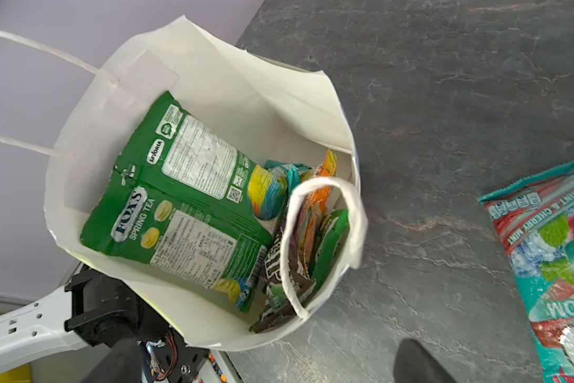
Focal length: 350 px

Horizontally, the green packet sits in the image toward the left.
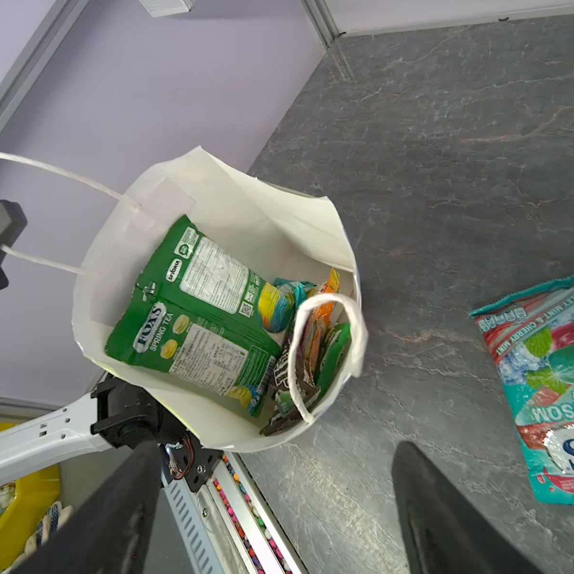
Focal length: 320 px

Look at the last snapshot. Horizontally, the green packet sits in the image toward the left.
